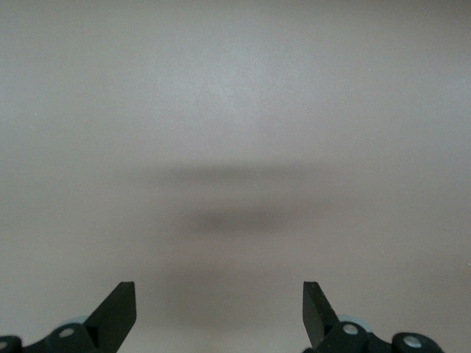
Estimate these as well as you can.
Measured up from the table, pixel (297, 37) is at 0 cm.
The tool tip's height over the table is 35 cm.
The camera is 50 cm above the table.
